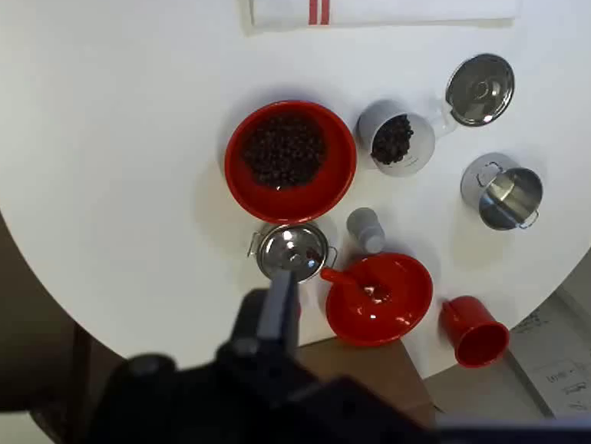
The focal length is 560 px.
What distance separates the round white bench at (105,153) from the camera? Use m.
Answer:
Around 0.683m.
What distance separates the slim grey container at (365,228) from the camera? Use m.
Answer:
Around 0.758m.
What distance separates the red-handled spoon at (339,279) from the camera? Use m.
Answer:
Around 0.770m.
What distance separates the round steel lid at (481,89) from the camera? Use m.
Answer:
Around 0.738m.
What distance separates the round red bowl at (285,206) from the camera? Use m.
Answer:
Around 0.723m.
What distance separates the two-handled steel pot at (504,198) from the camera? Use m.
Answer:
Around 0.737m.
